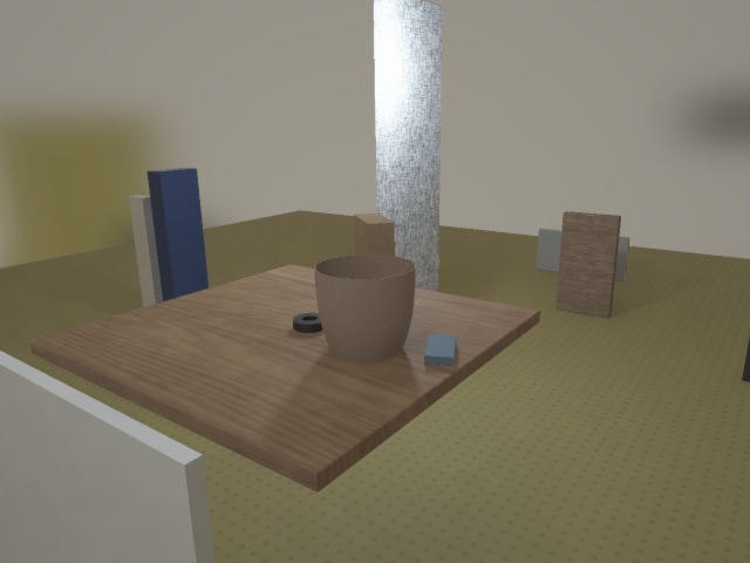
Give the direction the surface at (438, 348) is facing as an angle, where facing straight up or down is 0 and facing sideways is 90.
0 degrees

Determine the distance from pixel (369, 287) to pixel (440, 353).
0.177 metres

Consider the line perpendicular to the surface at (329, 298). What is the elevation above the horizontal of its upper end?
2 degrees

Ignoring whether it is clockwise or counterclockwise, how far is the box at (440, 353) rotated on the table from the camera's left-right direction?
80 degrees

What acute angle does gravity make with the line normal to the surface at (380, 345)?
75 degrees

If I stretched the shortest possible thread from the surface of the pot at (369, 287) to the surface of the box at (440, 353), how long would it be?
0.039 metres

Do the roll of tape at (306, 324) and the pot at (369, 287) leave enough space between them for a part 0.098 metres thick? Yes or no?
No

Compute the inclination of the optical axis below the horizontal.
16 degrees

